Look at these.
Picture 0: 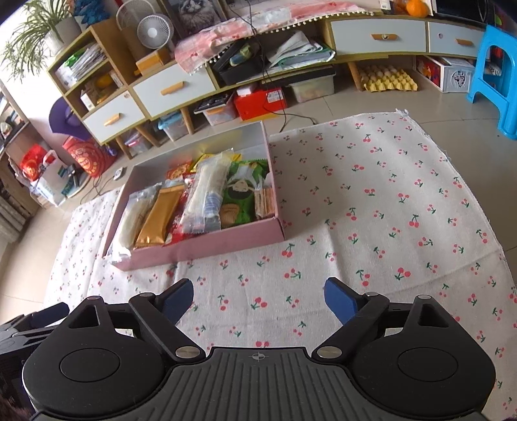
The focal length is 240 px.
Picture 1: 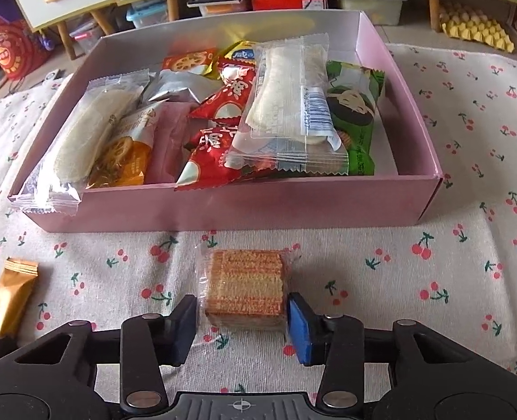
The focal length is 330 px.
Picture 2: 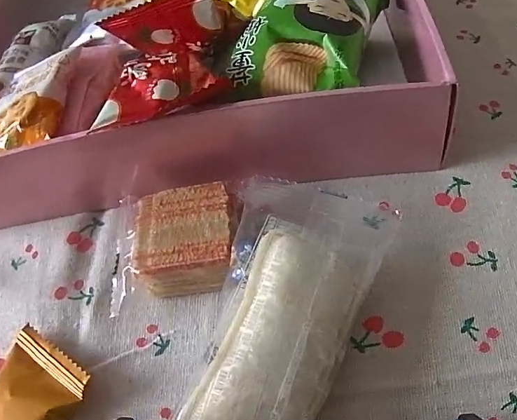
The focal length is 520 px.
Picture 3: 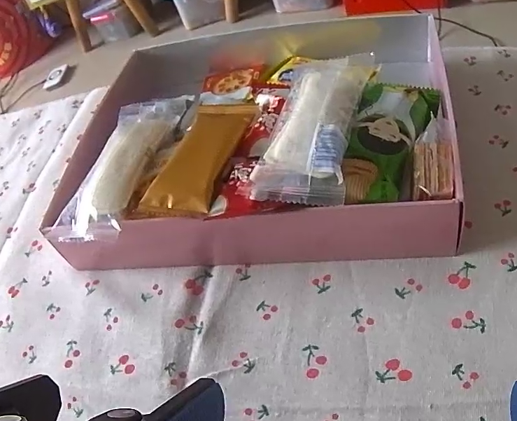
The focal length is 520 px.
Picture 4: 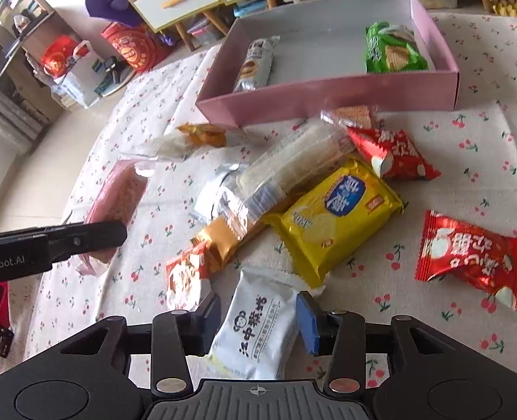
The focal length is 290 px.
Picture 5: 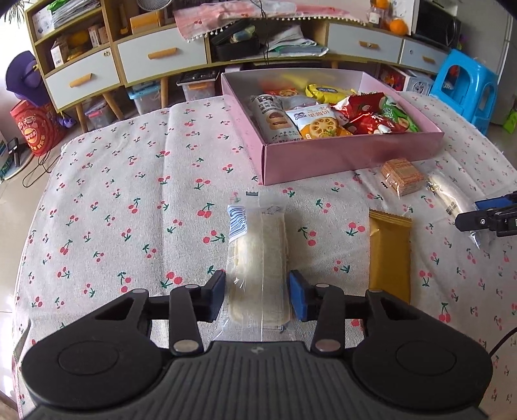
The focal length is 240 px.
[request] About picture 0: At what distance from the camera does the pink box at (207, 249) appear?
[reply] 10.9 inches
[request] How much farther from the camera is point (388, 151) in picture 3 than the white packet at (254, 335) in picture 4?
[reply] 3.9 inches
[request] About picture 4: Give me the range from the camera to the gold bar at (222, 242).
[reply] 9.0 inches
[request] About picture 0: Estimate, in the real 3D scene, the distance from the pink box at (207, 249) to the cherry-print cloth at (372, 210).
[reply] 7.8 inches
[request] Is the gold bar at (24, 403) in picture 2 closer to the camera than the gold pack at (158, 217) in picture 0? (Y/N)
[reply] Y
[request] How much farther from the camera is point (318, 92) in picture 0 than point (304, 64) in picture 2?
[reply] 31.2 inches
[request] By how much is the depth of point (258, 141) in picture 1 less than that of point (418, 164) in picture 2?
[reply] 2.1 inches
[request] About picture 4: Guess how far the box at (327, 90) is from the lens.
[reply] 9.4 inches
